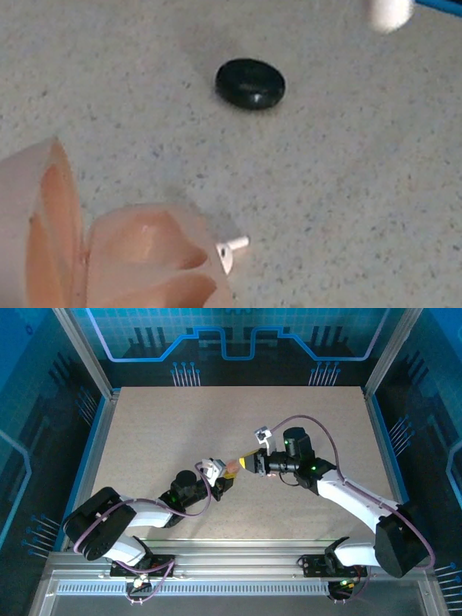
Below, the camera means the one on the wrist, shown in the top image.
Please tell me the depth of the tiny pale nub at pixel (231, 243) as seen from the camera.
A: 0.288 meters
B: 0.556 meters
A

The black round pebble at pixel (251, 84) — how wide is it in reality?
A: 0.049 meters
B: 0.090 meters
A

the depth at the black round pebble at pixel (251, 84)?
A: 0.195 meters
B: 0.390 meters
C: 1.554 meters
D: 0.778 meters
B

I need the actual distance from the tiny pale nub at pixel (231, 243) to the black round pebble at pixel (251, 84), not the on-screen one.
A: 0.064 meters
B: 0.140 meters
B

